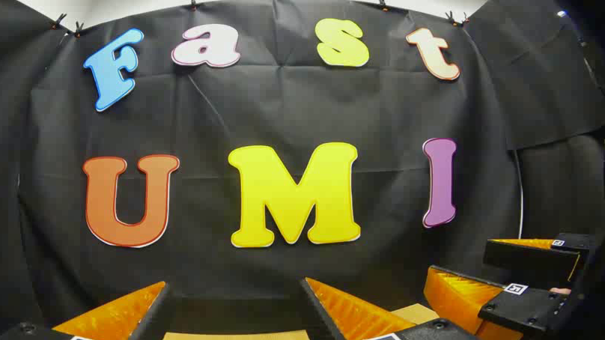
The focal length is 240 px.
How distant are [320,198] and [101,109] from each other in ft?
2.228

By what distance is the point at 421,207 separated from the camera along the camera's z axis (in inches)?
25.71

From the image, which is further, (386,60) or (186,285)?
(386,60)

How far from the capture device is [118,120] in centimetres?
50.2

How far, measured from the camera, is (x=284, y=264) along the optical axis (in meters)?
0.560

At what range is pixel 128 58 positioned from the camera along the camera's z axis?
509 mm

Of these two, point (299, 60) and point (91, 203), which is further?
point (299, 60)

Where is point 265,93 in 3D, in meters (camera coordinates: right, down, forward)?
(-0.091, -0.229, 0.600)

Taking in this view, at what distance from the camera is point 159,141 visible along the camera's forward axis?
0.530m

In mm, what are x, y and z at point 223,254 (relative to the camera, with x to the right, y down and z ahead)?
(-183, 235, 526)

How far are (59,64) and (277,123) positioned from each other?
2.564 ft

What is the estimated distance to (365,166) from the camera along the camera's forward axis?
0.632m

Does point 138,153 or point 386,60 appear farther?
point 386,60

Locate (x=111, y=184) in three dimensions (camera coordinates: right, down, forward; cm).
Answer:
(-48.2, 4.4, 47.1)

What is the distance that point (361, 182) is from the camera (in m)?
0.625

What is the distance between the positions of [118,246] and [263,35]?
0.799 m

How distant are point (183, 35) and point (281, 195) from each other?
0.621 metres

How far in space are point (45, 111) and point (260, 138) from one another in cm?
68.6

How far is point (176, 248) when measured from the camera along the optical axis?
0.496 m

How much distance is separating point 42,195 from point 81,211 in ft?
0.484

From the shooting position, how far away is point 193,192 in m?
0.527
